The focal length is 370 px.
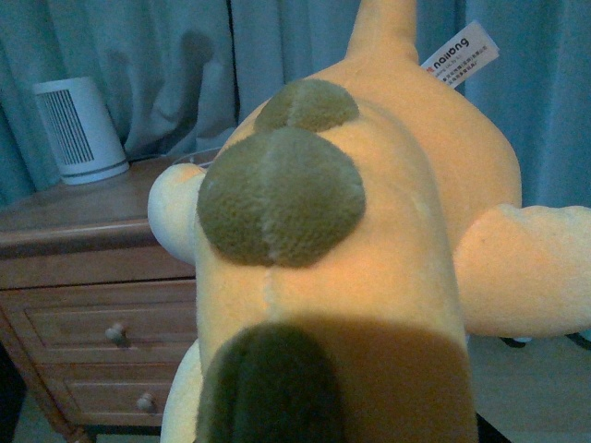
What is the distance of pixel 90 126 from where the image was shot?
700mm

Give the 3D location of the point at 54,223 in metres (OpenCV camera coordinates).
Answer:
(-0.341, -0.003, 0.516)

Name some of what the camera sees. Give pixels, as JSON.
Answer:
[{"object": "white tag", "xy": [459, 53]}]

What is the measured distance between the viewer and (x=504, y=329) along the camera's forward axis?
0.111 meters

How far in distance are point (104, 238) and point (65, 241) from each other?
0.062 metres

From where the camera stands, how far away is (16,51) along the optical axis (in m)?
0.695

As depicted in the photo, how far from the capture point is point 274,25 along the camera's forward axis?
0.646 metres

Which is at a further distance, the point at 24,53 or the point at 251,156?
the point at 24,53

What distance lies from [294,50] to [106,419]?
30.01 inches

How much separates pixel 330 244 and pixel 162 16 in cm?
75.7

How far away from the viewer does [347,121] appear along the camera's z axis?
8.0 cm

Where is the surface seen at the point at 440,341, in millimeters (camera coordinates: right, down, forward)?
(27, 22, 68)

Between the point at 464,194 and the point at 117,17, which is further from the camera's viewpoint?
the point at 117,17

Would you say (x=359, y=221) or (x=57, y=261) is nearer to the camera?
(x=359, y=221)

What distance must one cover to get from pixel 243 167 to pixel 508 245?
8.5cm

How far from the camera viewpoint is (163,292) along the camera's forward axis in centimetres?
53.4

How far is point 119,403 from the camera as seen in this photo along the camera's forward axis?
66.2cm

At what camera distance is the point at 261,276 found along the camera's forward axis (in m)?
0.064
